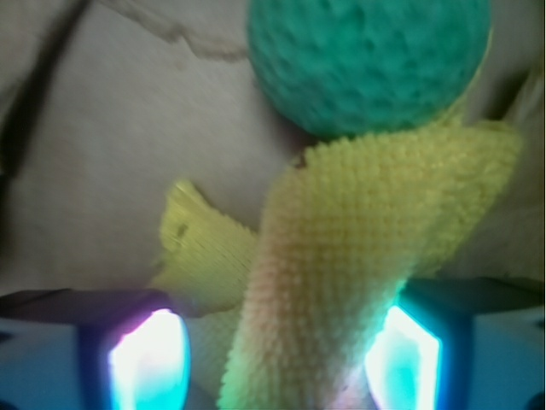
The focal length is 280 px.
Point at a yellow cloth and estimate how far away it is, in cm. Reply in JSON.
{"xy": [340, 256], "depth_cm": 5.8}
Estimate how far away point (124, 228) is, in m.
0.073
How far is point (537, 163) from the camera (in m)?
0.069
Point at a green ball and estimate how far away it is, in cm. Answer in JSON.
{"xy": [367, 60], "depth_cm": 4.0}
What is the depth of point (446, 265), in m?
0.075
